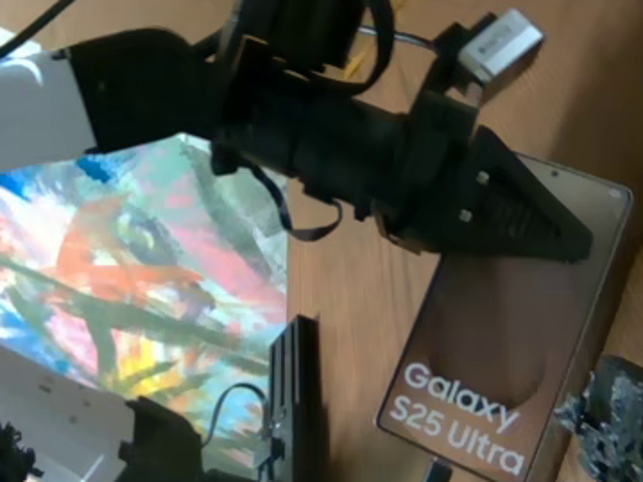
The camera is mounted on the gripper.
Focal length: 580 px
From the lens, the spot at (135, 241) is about 41.0 in away.
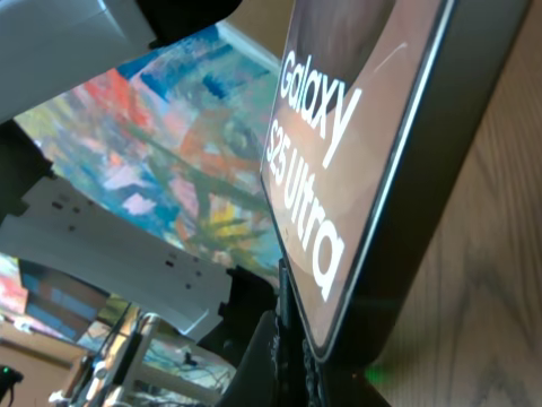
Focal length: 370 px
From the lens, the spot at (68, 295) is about 66.3 in away.
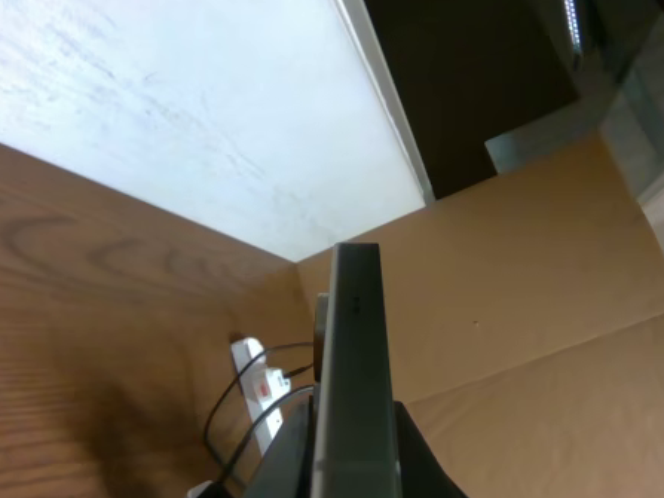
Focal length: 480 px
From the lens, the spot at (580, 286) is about 38.5 in away.
